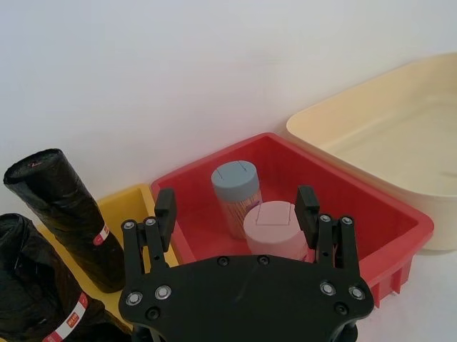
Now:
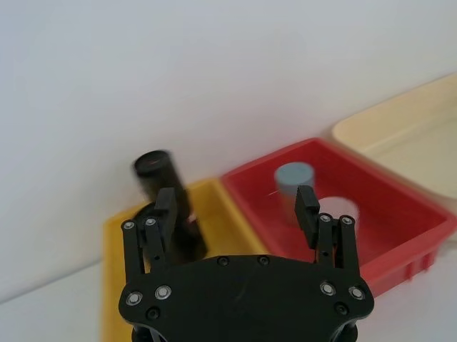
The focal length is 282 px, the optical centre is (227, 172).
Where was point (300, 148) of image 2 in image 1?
[248, 146]
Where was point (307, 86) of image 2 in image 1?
[252, 72]
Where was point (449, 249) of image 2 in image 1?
[424, 259]
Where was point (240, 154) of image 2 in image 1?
[174, 155]
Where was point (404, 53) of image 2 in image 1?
[361, 38]
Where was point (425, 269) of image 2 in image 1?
[396, 289]
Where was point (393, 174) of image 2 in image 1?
[352, 169]
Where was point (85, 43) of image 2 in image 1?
out of view
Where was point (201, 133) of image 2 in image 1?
[119, 129]
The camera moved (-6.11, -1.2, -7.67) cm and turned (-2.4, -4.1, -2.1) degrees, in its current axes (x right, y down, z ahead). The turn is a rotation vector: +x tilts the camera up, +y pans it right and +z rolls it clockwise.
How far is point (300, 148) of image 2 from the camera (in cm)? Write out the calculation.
Match in image 1: (248, 146)
Lens distortion: small
Corrected for the turn = (248, 146) rotated by (2.4, 4.1, 2.1) degrees = (270, 135)
Parallax in x = 270 - 300 = -30 px
Pixels from centre = 270 - 227 = 43 px
Depth = (focal length * move right - pixels from centre * move ahead) / parallax = (282 * (-6.11) - 43 * (-7.67)) / (-30) = (-1723.02 - (-329.81)) / (-30) = -1393.21 / (-30) = 46.4 cm
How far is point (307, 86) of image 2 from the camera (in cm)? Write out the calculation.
Match in image 1: (252, 72)
Lens distortion: small
Corrected for the turn = (252, 72) rotated by (2.4, 4.1, 2.1) degrees = (277, 59)
Parallax in x = 277 - 307 = -30 px
Pixels from centre = 277 - 227 = 50 px
Depth = (focal length * move right - pixels from centre * move ahead) / parallax = (282 * (-6.11) - 50 * (-7.67)) / (-30) = (-1723.02 - (-383.5)) / (-30) = -1339.52 / (-30) = 44.7 cm
